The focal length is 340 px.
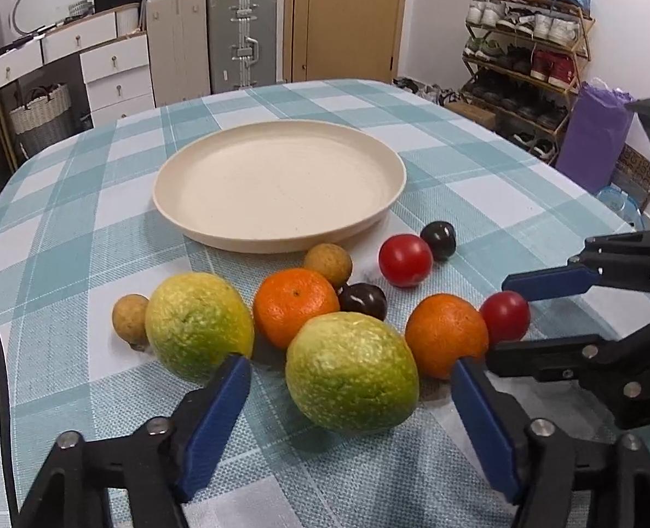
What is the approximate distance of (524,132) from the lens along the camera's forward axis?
5.225ft

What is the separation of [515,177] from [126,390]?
0.43m

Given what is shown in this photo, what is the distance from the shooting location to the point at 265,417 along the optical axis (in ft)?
0.49

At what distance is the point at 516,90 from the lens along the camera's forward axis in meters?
1.57

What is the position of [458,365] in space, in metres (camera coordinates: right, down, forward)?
(0.045, 0.035, 0.106)

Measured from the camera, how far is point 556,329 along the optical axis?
189mm

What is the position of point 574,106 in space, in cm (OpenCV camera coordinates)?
(123.6, -80.7, 121.0)

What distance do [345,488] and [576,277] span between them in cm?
16.8

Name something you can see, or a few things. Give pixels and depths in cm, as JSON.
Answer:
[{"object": "cream plate", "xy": [280, 187], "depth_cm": 28.9}, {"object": "green-yellow citrus", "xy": [352, 371], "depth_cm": 11.9}]

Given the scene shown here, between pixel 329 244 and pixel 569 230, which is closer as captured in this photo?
pixel 329 244

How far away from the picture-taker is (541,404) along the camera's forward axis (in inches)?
5.90

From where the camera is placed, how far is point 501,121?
1672 mm

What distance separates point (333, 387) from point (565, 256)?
0.26 metres

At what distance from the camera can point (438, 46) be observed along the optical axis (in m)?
2.05

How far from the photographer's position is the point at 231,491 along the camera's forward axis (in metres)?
0.12

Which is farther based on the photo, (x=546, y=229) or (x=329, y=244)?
(x=546, y=229)

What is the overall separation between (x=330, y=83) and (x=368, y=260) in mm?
518

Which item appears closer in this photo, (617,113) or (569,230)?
(569,230)
